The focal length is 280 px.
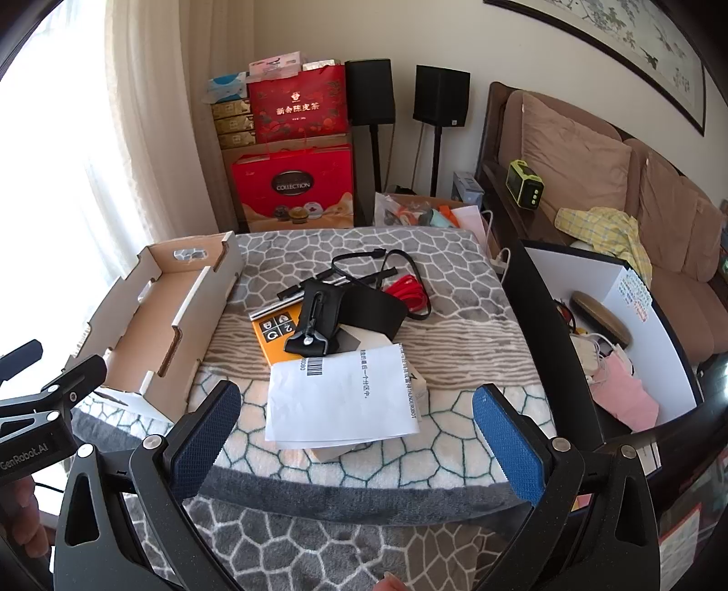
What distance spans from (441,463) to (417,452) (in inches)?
0.89

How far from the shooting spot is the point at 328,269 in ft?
1.219

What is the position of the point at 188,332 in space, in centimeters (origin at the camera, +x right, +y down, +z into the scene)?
(-17.0, 3.0, 24.4)

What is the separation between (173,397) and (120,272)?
47.2 cm

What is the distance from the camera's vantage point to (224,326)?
12.20 inches

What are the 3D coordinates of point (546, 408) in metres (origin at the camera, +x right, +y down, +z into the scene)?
(0.189, 0.106, 0.218)

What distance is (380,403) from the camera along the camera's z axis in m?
0.189

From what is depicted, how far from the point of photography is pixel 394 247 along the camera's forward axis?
1.358ft

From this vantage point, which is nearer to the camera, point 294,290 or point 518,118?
point 294,290

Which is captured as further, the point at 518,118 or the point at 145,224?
the point at 518,118

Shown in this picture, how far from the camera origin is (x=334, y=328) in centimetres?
23.1

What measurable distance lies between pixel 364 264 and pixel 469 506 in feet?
1.044

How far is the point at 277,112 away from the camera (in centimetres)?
63.5

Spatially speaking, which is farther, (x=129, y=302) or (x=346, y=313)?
(x=129, y=302)

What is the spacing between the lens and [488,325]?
30.1 cm

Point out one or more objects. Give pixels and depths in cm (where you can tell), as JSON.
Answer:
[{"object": "black pouch", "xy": [314, 323], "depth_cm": 23.5}, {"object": "red cable", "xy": [410, 291]}, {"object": "yellow box", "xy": [273, 332], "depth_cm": 25.1}, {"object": "white paper sheet", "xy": [341, 400], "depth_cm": 19.1}, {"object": "sofa", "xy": [592, 168]}]

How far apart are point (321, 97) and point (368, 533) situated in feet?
2.827

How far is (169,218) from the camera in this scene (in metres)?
0.501
